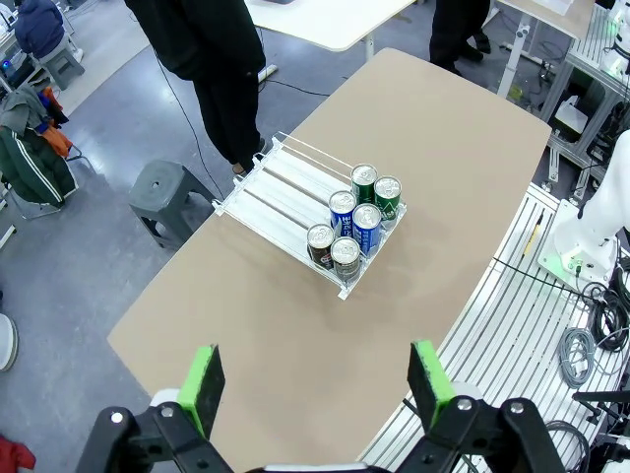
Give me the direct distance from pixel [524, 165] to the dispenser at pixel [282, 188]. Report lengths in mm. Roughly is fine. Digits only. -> 629
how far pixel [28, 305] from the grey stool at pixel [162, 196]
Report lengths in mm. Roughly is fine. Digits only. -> 1430
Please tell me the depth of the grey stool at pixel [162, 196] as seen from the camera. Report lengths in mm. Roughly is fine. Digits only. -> 1464
